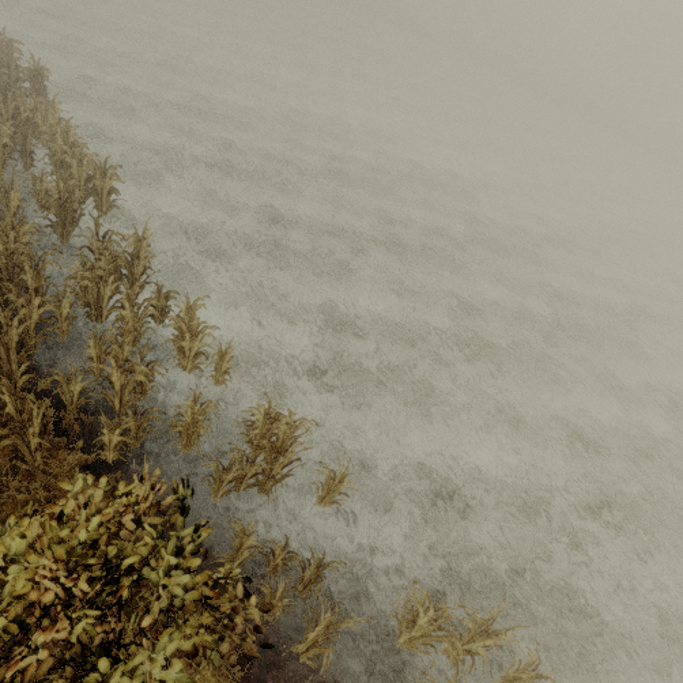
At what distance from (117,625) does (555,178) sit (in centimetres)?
3363

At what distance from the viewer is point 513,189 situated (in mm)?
25315

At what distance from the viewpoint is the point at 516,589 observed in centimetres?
881

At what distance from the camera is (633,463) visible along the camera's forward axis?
12.4m

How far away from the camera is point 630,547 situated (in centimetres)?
1046

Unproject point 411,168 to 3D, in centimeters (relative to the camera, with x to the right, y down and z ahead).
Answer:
(359, -908, 2234)

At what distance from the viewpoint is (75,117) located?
49.1ft

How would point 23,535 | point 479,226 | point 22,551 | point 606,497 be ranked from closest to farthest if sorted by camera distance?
point 22,551
point 23,535
point 606,497
point 479,226

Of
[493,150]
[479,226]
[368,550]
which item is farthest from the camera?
[493,150]

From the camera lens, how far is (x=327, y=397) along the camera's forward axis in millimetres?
10313

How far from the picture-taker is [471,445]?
10858 mm

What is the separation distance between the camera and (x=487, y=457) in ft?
35.3

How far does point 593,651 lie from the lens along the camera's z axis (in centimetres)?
856

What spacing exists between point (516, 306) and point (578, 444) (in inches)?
216

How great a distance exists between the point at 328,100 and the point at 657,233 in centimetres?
2217

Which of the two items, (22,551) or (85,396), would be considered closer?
(22,551)

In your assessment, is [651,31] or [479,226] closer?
[479,226]

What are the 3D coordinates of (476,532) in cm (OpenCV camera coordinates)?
(271, 384, 932)

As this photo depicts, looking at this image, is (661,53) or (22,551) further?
(661,53)
